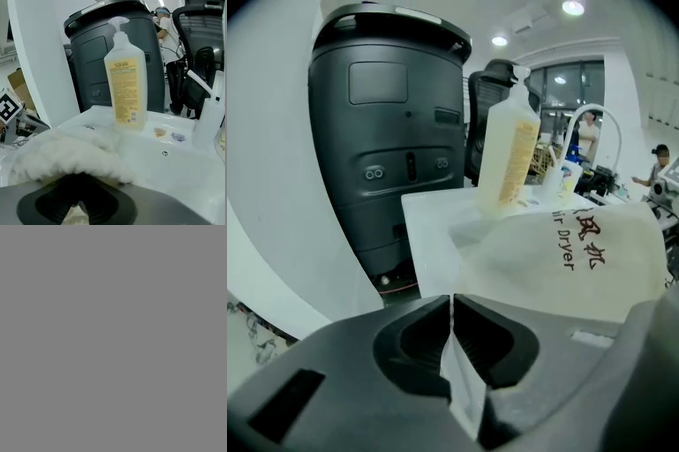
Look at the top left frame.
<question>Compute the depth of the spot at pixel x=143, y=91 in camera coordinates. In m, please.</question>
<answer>0.239 m</answer>
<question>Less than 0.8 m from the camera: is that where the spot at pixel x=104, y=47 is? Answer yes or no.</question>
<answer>yes</answer>
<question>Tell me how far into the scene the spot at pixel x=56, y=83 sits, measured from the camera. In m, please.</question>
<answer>0.463 m</answer>
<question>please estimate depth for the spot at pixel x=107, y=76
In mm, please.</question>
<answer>252 mm</answer>
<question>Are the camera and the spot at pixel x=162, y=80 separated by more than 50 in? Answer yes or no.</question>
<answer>no</answer>
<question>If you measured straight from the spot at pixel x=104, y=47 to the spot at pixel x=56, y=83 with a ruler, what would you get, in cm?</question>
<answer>33.1 cm</answer>
